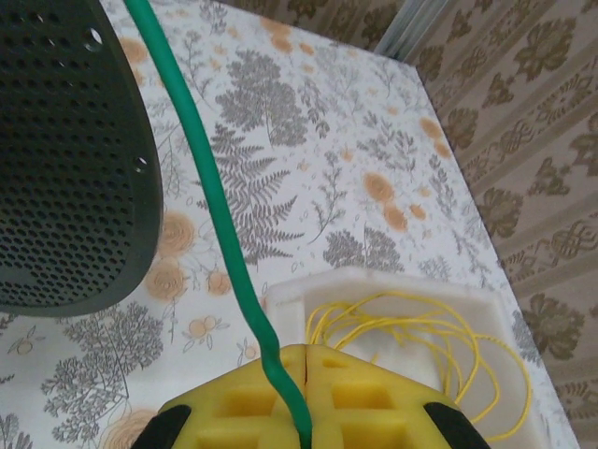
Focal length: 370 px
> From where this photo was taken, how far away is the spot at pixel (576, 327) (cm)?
36.0 centimeters.
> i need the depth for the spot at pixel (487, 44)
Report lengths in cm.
48.9 centimeters.
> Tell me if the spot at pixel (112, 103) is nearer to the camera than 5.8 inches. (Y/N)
Y.
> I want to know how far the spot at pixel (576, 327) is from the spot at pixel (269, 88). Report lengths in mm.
417 millimeters.
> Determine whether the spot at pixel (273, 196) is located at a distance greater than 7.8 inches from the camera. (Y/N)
Y.
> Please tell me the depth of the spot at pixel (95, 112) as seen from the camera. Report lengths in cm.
8.5 centimeters.
